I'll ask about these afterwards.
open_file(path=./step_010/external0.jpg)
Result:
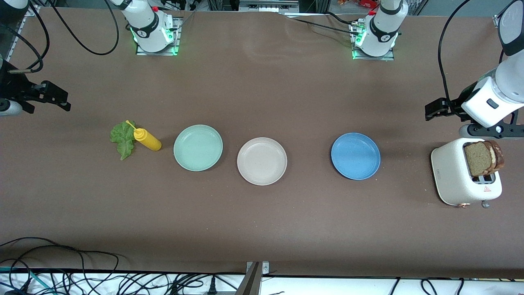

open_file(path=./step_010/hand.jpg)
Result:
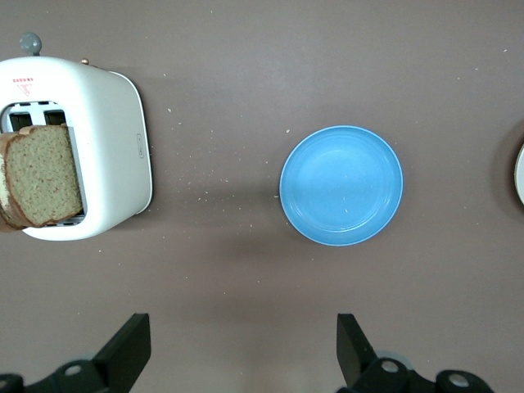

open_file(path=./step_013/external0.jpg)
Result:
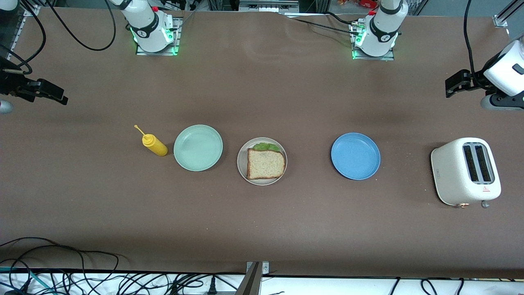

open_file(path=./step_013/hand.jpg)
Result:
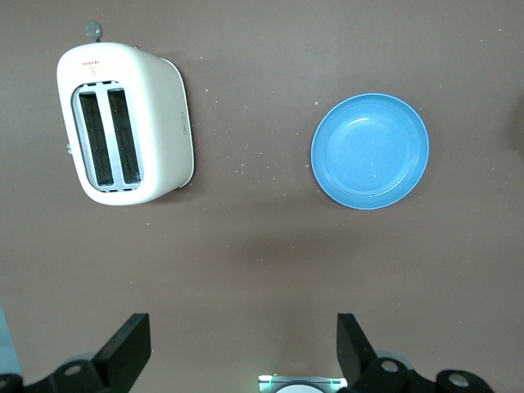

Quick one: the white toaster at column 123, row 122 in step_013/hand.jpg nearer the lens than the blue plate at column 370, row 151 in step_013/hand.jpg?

Yes

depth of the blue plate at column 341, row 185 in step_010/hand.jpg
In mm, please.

529 millimeters

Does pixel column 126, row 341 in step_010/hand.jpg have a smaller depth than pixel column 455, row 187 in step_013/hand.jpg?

Yes

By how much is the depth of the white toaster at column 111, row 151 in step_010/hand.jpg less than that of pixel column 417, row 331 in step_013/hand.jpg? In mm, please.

239 millimeters

